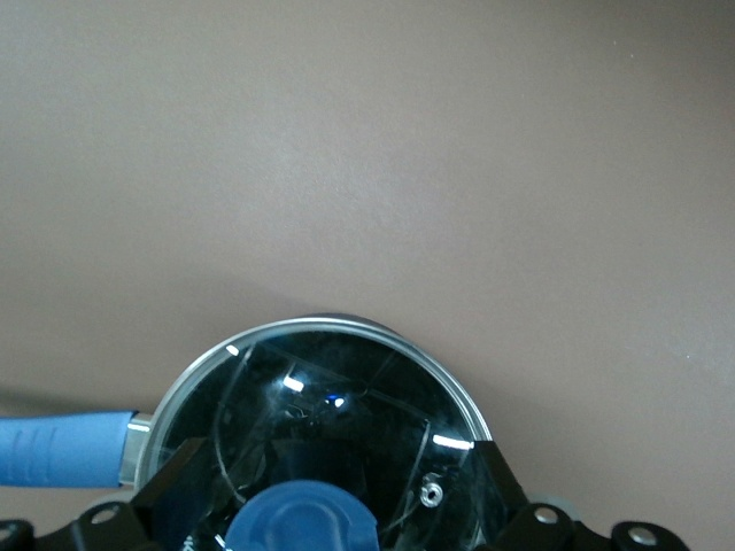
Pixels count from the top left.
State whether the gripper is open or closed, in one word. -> Open
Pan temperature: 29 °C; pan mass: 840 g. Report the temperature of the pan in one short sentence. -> The pan's temperature is 29 °C.
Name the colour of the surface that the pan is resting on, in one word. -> Beige
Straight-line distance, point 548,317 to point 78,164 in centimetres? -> 32.5
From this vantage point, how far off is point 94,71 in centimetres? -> 28.7
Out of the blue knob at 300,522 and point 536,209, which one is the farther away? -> point 536,209
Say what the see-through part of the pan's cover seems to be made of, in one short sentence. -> It seems to be made of glass.
